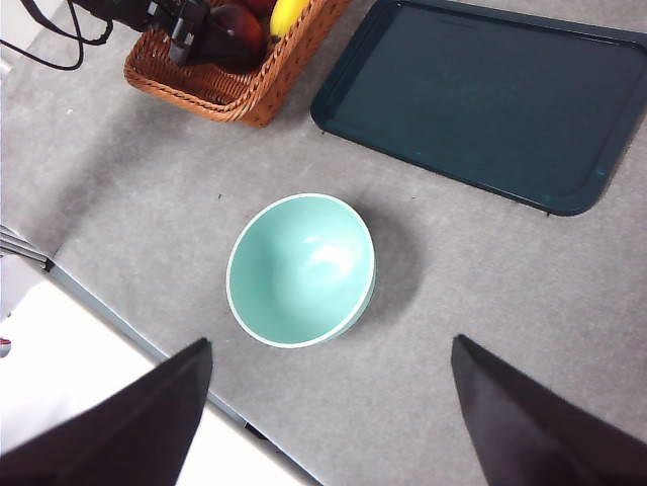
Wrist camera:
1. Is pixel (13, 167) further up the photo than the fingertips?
yes
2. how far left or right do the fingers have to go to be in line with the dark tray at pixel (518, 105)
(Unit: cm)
right by 15.3cm
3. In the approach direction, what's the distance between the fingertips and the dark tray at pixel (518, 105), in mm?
287mm
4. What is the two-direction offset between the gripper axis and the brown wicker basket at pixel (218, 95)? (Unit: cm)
left by 12.3cm; up by 4.0cm
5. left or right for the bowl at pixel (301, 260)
left
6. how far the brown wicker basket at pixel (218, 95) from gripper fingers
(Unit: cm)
44.0cm
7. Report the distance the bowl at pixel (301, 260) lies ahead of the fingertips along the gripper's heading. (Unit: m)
0.262m
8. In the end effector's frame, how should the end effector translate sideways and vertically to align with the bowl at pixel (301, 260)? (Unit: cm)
left by 2.7cm; down by 8.8cm
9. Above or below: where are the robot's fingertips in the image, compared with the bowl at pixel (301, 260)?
below
